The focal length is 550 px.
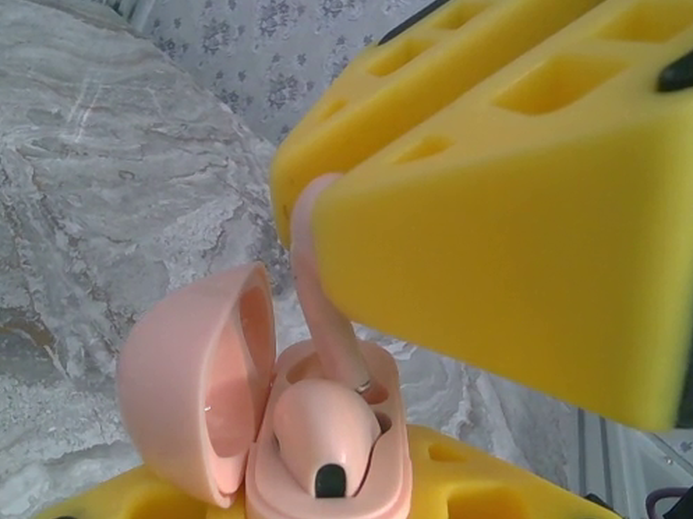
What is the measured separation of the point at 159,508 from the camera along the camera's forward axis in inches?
2.65

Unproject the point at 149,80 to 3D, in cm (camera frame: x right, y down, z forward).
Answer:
(-20.8, -18.9, 56.4)

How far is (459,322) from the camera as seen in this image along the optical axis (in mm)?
58

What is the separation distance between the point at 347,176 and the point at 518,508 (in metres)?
0.045

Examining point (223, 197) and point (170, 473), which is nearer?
point (170, 473)

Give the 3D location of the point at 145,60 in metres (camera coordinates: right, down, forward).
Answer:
(-0.224, -0.221, 0.594)

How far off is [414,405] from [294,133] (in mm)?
373

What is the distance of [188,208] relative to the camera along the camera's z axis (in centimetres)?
43.8

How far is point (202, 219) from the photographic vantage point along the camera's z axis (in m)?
0.439

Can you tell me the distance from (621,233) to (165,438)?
0.050m

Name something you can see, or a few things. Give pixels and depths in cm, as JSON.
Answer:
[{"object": "pink charging case", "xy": [324, 516], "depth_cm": 5.9}]

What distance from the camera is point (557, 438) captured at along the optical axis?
517mm

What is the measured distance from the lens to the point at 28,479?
0.225 meters

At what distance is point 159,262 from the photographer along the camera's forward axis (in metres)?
0.371

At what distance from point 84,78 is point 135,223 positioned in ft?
0.648

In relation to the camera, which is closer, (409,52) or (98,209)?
(409,52)

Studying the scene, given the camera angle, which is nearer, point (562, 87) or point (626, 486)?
point (562, 87)

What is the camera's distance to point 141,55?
599mm
